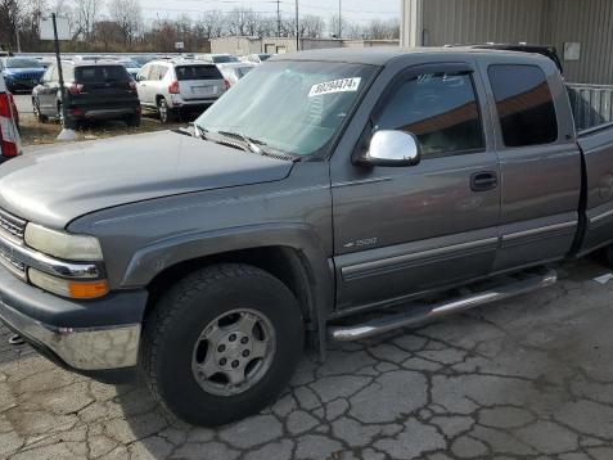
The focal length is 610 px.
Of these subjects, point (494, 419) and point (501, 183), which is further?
point (501, 183)

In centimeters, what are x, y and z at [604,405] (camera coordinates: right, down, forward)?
(161, 95, 325)

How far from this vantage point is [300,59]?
4.06m

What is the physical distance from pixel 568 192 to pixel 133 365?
305cm

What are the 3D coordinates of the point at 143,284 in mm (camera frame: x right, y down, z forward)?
(-714, 239, 2747)

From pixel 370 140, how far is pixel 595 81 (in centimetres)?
1682

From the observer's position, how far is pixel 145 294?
2757 mm

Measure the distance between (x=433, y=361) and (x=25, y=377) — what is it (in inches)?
95.5

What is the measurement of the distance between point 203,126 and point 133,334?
1749 millimetres

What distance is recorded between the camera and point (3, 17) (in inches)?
2436

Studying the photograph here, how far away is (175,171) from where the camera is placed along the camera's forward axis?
308 cm

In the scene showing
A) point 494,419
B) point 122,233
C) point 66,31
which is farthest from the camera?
point 66,31

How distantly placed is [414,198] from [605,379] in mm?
1557

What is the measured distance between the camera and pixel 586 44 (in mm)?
16398

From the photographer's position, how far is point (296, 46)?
50203 millimetres

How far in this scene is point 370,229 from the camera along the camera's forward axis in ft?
10.9

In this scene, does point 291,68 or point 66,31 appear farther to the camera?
point 66,31

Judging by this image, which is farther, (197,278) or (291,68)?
(291,68)

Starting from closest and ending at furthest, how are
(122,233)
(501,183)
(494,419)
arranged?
1. (122,233)
2. (494,419)
3. (501,183)

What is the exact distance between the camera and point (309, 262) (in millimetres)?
3181

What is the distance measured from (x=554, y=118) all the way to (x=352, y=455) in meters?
2.63

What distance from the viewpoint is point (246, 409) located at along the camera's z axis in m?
3.17

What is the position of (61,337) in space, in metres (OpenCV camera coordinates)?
(-1.04, 0.46, 2.69)
